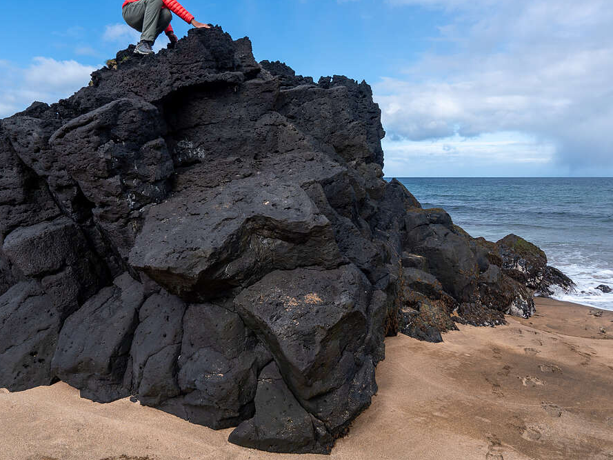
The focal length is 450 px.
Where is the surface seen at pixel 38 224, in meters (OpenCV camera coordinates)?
(-3.08, -0.08, 5.24)

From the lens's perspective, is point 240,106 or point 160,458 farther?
point 240,106

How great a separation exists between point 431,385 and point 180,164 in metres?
3.76

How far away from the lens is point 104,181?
15.3ft

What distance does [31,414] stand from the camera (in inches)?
166

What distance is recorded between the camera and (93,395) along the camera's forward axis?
176 inches

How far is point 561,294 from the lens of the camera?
1087 centimetres

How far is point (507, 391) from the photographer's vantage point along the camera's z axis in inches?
202

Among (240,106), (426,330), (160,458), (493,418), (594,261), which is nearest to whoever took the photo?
(160,458)

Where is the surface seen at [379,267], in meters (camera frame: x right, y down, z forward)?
(0.83, 0.41, 5.25)

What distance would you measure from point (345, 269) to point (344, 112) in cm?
374

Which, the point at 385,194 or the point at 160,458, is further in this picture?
the point at 385,194

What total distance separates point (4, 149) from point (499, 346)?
6.88 meters

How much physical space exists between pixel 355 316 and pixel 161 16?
457 cm

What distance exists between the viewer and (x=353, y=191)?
5836 mm

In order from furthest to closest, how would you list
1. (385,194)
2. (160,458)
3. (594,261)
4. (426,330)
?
(594,261) → (385,194) → (426,330) → (160,458)

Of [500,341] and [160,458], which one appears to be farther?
[500,341]

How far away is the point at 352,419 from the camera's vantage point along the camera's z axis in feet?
13.5

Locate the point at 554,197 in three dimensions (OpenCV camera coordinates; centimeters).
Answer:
(2865, -390, 5252)

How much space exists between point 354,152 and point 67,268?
4463mm

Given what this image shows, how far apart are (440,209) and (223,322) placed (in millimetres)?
7050

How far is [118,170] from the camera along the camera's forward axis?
4.66m

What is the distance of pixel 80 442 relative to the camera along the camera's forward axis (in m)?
3.85
